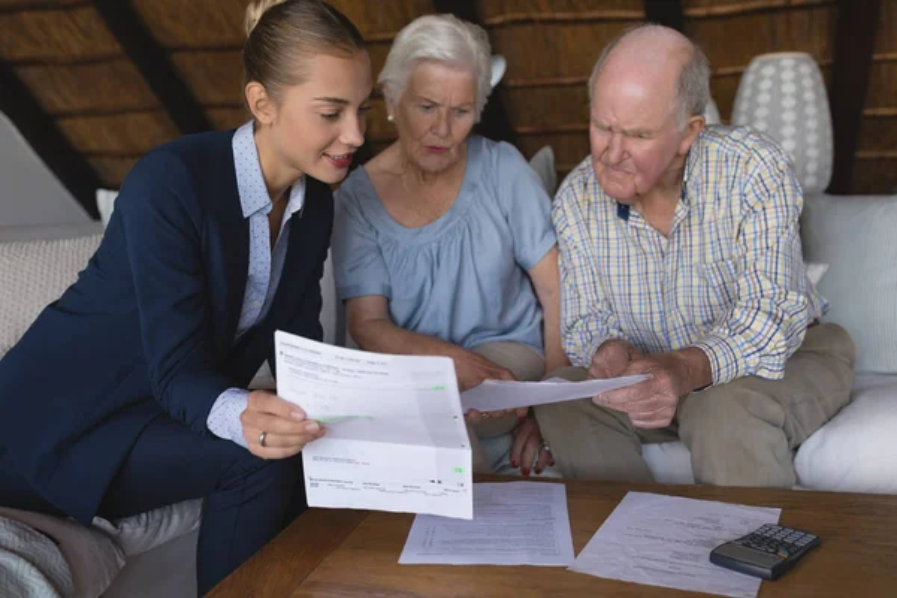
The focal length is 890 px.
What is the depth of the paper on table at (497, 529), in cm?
131.2
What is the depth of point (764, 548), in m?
1.148
